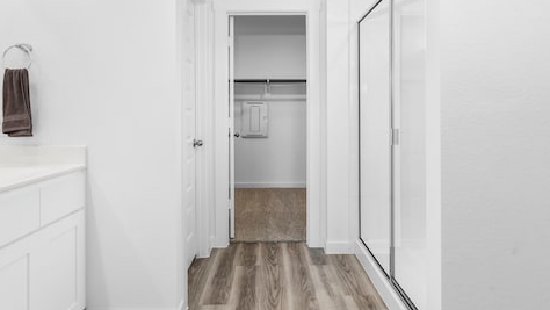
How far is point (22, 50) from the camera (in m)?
2.301
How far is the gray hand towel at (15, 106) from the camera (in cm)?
222.9
